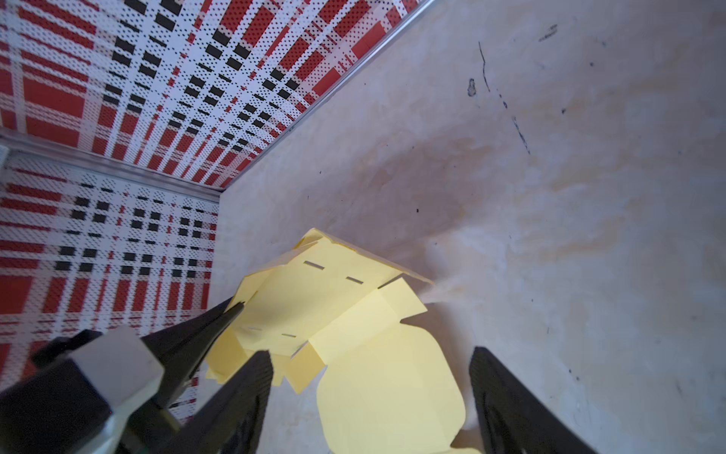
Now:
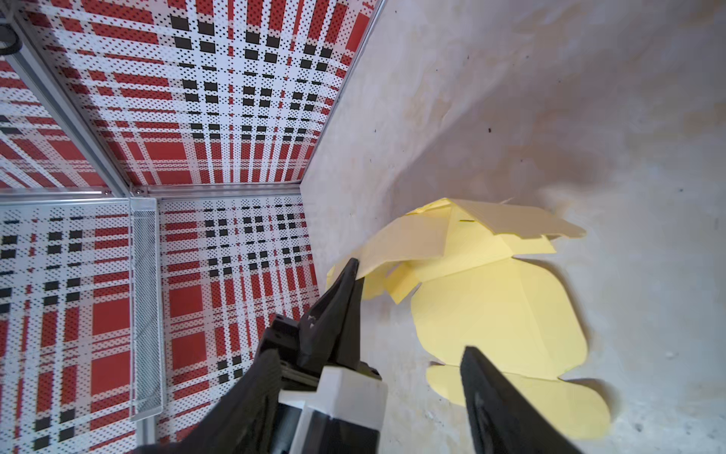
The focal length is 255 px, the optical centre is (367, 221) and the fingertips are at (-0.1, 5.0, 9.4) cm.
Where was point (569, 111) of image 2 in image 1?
[474, 218]
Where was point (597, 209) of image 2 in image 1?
[480, 298]
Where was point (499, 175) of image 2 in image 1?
[417, 250]
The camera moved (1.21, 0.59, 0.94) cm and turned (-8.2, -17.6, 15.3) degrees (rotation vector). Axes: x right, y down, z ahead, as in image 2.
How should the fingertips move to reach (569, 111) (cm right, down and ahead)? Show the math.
Same point in image 1: (474, 218)
Lens distortion: small, but non-square pixels can throw off triangulation
Depth by eye ≈ 19.6 cm
Right of the camera ≈ 15.5 cm
Down from the camera ≈ -8.0 cm
Offset = (right, down, depth) - fingertips = (15.5, -8.0, 19.6) - (-0.1, 5.0, 9.4) = (15.6, -13.0, 10.2) cm
Between the fingers? no
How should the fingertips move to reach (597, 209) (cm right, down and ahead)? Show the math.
Same point in image 1: (480, 298)
Lens distortion: small, but non-square pixels can throw off triangulation
Depth by eye ≈ 18.6 cm
Right of the camera = (x - centre x) × depth / focal length = (597 - 367) × 18.6 / 255 = 16.8 cm
Down from the camera = (y - centre y) × depth / focal length = (209 - 221) × 18.6 / 255 = -0.9 cm
Offset = (right, down, depth) - fingertips = (16.8, -0.9, 18.6) - (-0.1, 5.0, 9.4) = (16.9, -5.9, 9.2) cm
Between the fingers? no
